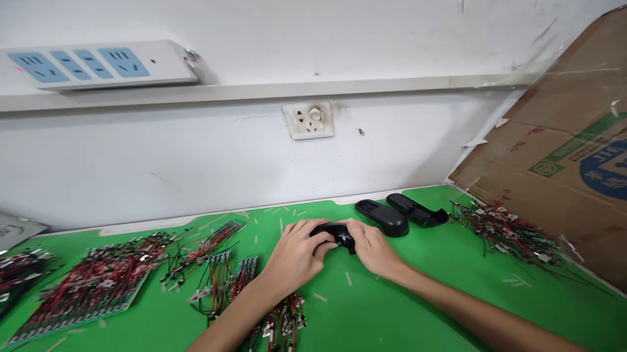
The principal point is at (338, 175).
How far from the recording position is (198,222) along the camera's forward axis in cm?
37.1

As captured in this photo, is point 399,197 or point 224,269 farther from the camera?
point 399,197

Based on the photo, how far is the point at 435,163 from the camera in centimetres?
44.1

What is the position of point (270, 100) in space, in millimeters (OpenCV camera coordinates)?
(-112, -165, 257)

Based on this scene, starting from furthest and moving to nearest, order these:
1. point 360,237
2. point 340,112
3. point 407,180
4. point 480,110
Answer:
point 407,180
point 480,110
point 340,112
point 360,237

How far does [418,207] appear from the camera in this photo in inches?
14.53

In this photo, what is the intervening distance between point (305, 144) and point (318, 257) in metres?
0.281

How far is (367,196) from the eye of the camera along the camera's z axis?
442 mm

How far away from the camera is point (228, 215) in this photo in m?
0.393

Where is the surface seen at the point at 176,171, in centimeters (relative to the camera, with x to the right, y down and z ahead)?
(-34.7, -0.9, 33.2)

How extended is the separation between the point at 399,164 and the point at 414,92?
21.5cm

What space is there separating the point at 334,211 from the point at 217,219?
0.290 m

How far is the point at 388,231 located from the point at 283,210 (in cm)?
25.9

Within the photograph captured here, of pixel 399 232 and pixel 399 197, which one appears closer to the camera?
pixel 399 232

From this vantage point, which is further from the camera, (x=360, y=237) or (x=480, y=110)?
(x=480, y=110)

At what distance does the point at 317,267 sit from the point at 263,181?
0.900ft

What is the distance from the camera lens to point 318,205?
0.413 m

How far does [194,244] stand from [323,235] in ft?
0.939

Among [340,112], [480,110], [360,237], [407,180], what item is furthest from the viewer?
[407,180]

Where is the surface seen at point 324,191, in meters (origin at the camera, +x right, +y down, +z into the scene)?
(-0.038, 0.066, 0.451)

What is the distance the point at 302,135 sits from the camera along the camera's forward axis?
0.309 metres

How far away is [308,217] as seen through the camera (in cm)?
37.9

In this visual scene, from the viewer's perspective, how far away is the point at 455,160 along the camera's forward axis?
0.444m
